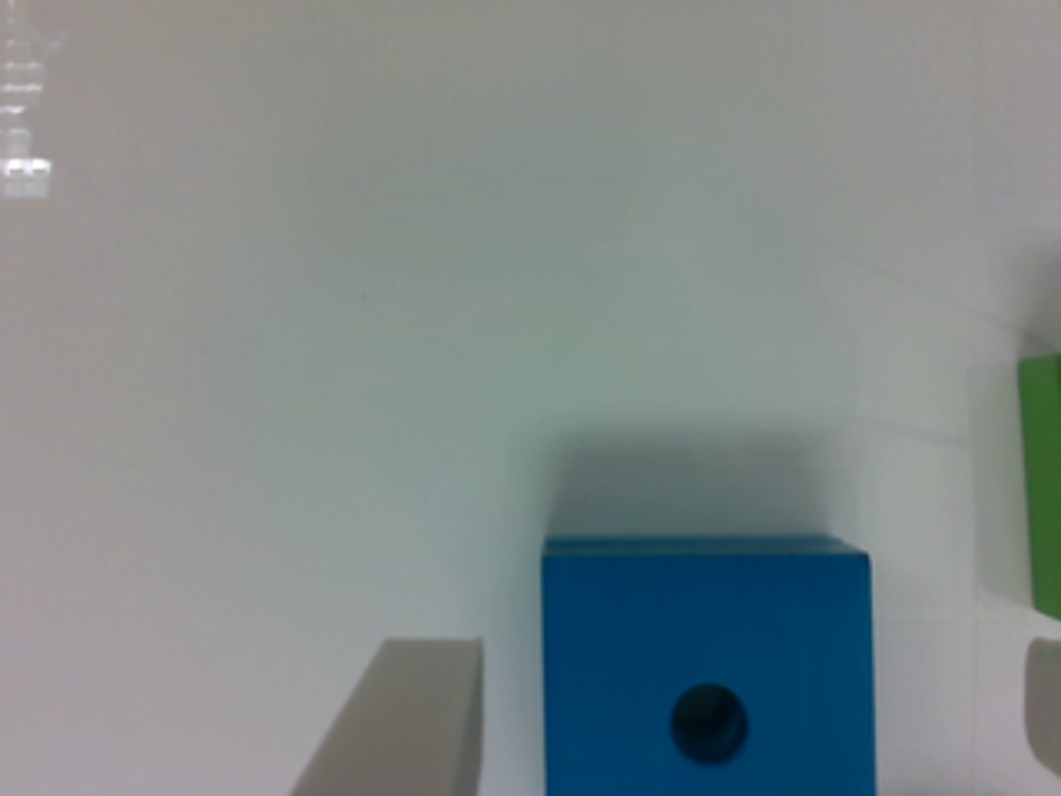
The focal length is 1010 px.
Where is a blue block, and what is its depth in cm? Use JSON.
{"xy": [707, 661], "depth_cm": 21.5}
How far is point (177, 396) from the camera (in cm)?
24.3
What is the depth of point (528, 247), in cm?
24.1
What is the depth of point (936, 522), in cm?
24.0
